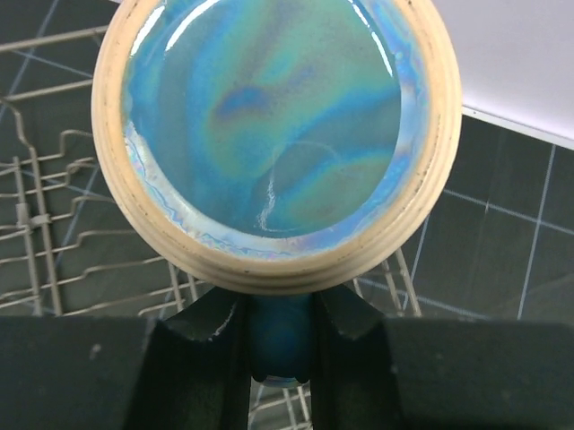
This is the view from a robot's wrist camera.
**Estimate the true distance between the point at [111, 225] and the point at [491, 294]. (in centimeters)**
36.0 cm

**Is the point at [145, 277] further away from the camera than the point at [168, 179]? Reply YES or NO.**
YES

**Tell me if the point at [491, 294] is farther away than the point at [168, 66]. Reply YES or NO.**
YES

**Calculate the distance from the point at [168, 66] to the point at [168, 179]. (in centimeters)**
2.6 cm

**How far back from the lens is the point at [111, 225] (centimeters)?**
31.7 cm

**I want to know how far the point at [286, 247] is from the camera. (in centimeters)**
8.0 cm

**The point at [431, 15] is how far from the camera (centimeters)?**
8.0 cm

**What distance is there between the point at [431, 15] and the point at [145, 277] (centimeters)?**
29.8 cm

